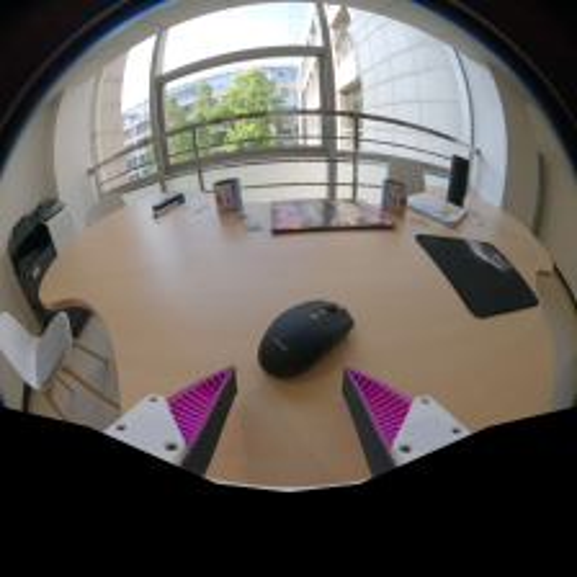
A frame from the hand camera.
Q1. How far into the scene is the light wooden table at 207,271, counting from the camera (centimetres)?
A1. Roughly 35.3 cm from the viewpoint.

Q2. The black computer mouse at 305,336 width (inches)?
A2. I'd estimate 2.1 in.

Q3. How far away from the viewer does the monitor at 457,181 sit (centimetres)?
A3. Close to 60.0 cm.

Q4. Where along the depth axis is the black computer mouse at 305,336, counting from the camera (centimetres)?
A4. That's 20.2 cm.

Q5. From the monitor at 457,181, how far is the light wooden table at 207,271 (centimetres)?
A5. Looks like 90.1 cm.

